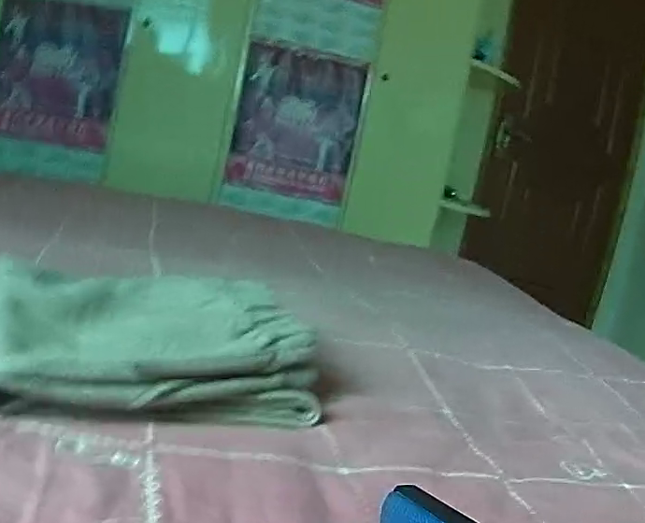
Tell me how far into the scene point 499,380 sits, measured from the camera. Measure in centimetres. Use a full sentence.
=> The range from the camera to point 499,380 is 88.0 cm.
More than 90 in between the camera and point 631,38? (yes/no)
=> yes
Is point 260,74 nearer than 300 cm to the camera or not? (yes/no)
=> yes
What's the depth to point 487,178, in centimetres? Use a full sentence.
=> The z-distance from the camera to point 487,178 is 302.5 cm.
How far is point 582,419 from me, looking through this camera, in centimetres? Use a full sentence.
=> The distance between the lens and point 582,419 is 80.4 cm.
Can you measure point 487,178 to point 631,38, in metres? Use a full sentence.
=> Going straight from point 487,178 to point 631,38 covers 1.093 m.
